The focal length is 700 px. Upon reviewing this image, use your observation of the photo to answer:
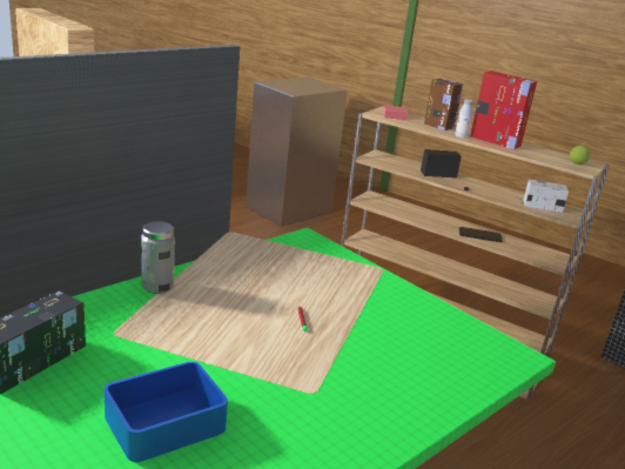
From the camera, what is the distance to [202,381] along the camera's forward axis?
1085mm

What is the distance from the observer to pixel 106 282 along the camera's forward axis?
5.840 feet

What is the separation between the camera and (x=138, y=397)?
106.6 centimetres

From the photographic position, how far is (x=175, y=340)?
1240 millimetres

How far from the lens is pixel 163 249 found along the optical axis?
1334 millimetres

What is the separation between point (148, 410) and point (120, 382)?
0.214 feet

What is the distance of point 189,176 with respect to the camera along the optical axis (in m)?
1.840

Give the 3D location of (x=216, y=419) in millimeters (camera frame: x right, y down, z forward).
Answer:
(-141, 270, 1015)

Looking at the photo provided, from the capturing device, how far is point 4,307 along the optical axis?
63.19 inches

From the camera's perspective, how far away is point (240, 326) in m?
1.304

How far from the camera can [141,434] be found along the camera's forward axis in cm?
94.6

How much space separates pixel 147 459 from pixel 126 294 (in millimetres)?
461

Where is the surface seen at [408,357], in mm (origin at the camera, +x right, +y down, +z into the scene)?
(174, 226, 1270)

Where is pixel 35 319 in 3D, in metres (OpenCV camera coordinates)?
(-0.438, 0.134, 1.100)

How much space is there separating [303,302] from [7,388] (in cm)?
57.3
